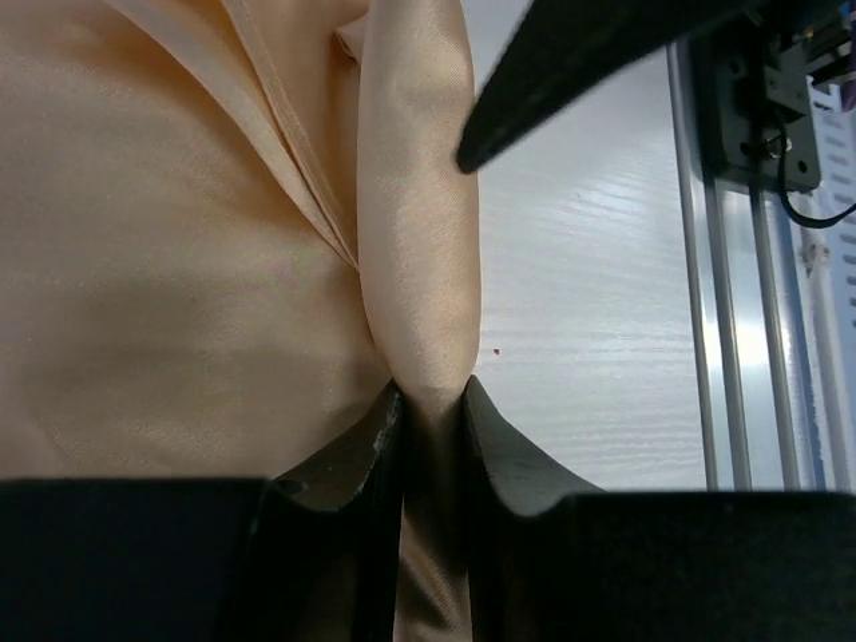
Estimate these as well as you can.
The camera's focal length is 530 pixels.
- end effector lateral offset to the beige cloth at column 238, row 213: Left: 52 millimetres
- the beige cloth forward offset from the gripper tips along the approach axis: 34 millimetres
